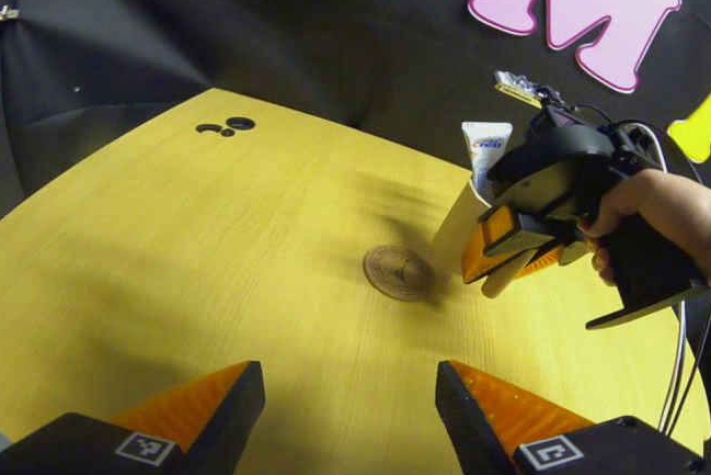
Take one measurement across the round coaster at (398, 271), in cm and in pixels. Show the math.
Actual size ~ 8.5 cm
Edges: (365, 255), (429, 287)
Size in the image = sqrt((429 - 365)**2 + (287 - 255)**2) = 72 px
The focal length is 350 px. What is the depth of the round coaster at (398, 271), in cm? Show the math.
Depth = focal length * actual size / size in the image = 350 * 8.5 / 72 = 41.3 cm
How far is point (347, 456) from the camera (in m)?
0.207
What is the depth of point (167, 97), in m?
0.621
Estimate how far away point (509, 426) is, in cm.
9.0
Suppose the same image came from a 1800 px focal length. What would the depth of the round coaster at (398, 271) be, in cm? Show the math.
Depth = focal length * actual size / size in the image = 1800 * 8.5 / 72 = 212.5 cm
